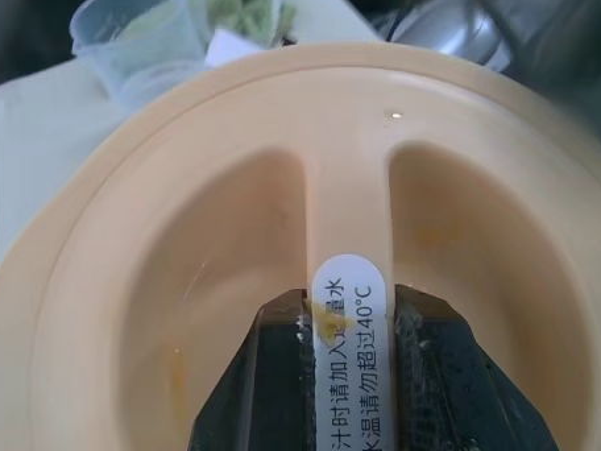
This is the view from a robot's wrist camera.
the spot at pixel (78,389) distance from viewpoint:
3.7 inches.
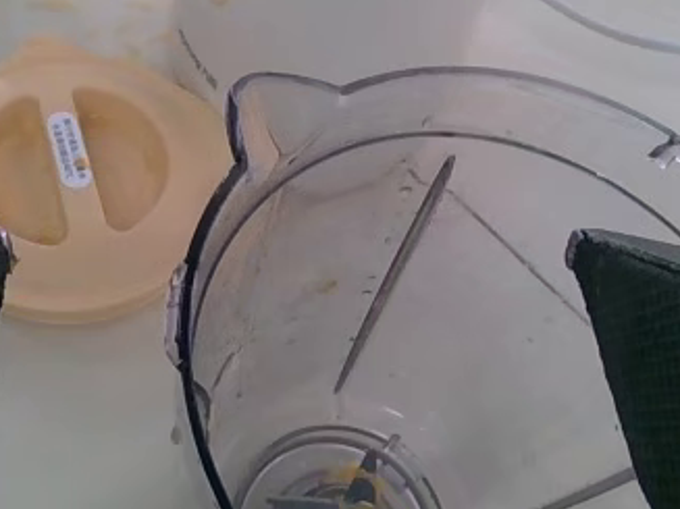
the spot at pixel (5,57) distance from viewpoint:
14.2 inches.
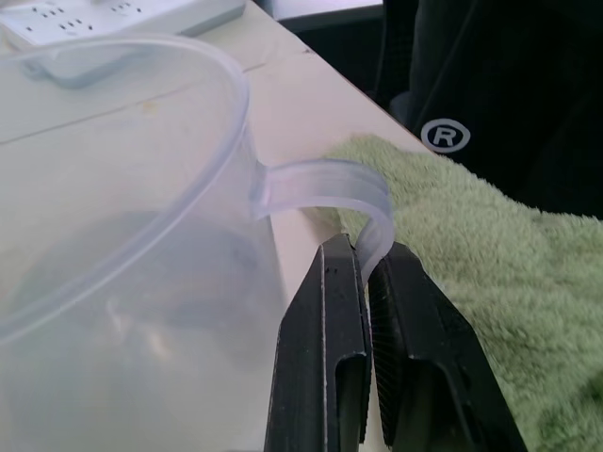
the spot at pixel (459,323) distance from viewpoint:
2.5 inches.
